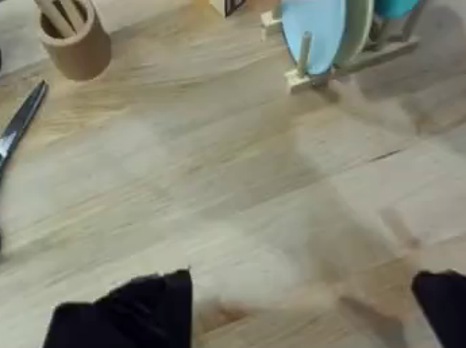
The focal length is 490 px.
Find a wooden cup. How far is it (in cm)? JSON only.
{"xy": [80, 53], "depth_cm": 45.8}
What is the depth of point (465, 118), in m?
0.450
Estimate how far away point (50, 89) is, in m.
0.499
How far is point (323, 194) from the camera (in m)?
0.447
